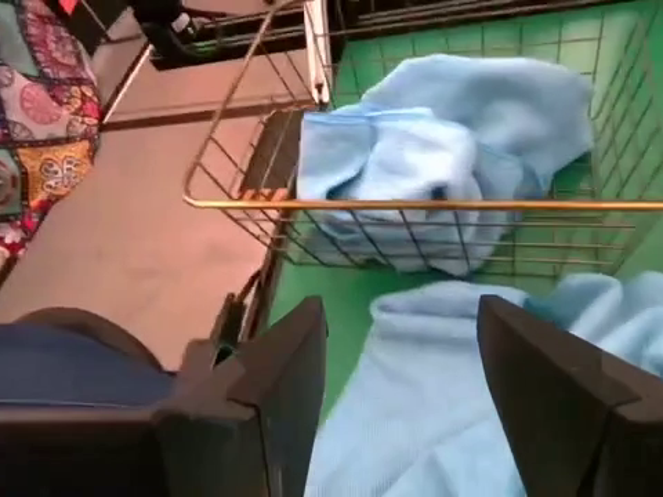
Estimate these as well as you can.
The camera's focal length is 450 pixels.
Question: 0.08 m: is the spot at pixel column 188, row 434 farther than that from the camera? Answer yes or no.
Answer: No.

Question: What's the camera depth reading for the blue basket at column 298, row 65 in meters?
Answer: I can't find the blue basket in this picture.

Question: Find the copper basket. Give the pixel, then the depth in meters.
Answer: column 470, row 205, 0.23 m

